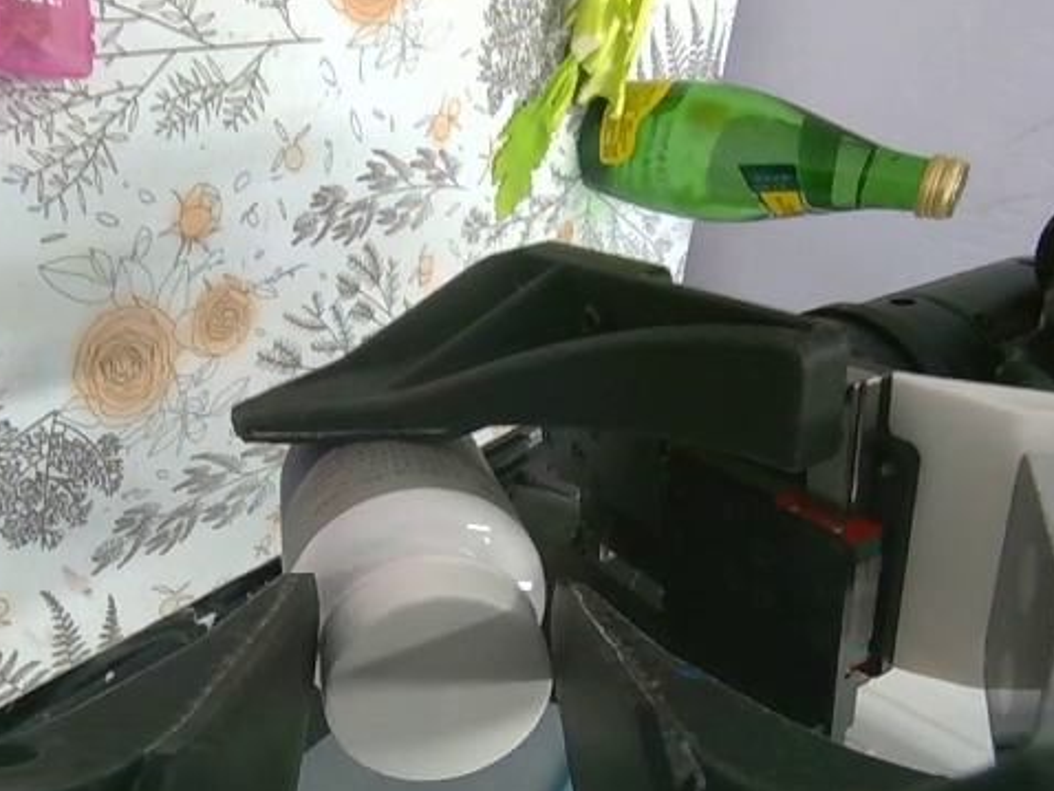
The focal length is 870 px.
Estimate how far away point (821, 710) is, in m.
0.165
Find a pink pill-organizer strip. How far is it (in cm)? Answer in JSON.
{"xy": [1, 12], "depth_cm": 19.9}
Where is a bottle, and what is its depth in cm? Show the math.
Position in the image: (695, 148)
Endpoints: (578, 150), (896, 150)
Size in the image = 896 − 578 = 318 px
True size ≈ 15.7 cm
Depth = focal length × true size / size in the image = 870 × 15.7 / 318 = 43.0 cm
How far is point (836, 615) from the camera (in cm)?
15.4
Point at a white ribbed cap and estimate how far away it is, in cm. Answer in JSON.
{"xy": [437, 666], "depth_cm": 14.1}
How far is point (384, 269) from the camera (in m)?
0.377
